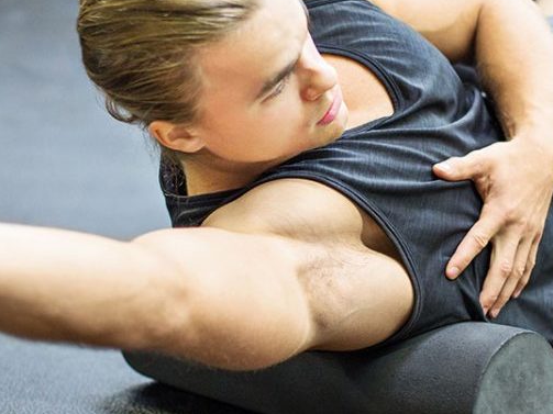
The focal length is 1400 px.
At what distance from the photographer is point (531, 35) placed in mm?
1734

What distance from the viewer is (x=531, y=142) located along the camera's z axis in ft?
5.24

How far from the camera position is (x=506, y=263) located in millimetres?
1558

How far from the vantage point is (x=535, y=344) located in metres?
1.53

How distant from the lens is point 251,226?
135 cm

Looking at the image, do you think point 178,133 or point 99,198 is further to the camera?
point 99,198

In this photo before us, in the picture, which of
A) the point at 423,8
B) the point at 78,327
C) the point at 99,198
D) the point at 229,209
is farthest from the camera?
the point at 99,198

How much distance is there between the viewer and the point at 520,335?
59.4 inches

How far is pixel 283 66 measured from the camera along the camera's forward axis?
134 centimetres

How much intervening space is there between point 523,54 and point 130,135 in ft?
7.43

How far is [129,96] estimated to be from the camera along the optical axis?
1.37m

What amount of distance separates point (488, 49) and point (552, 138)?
0.18 metres

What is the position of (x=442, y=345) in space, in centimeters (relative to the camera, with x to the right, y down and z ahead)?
(18, 15, 150)

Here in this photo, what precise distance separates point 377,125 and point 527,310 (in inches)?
11.7

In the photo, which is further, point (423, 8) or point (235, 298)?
point (423, 8)

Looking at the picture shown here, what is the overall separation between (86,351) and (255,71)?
0.78 metres

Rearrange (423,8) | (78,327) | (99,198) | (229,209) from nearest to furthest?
(78,327)
(229,209)
(423,8)
(99,198)

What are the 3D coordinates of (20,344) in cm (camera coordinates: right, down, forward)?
(-36, 20, 201)

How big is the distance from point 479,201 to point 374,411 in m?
0.26

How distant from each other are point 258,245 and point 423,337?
0.30 meters

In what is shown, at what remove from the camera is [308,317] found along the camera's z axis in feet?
4.36

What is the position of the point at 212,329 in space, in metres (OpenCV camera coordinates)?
(-0.05, 0.10, 1.20)

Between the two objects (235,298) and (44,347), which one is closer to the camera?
(235,298)
